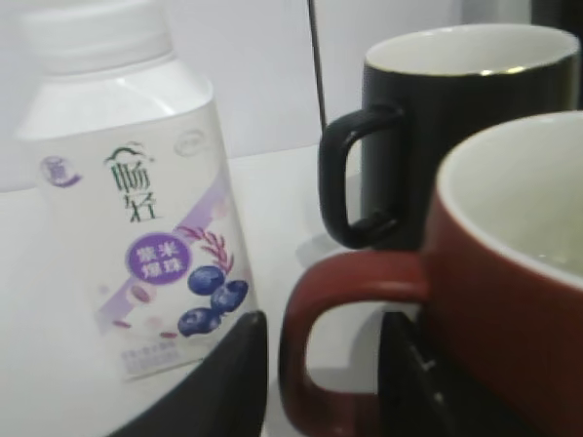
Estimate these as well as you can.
fingertips to the cup handle at pixel (367, 275), full move in tool frame pls Right 9 millimetres / up 30 millimetres / back 12 millimetres
